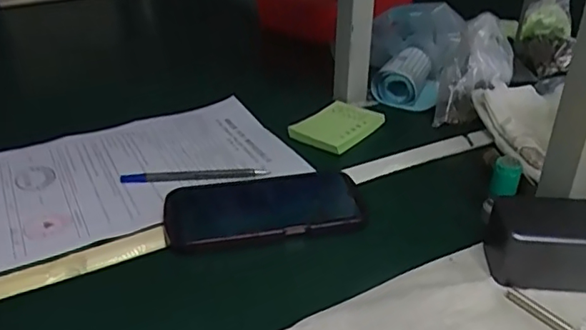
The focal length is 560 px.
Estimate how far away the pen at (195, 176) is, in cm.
54.9
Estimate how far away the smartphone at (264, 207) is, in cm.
48.9
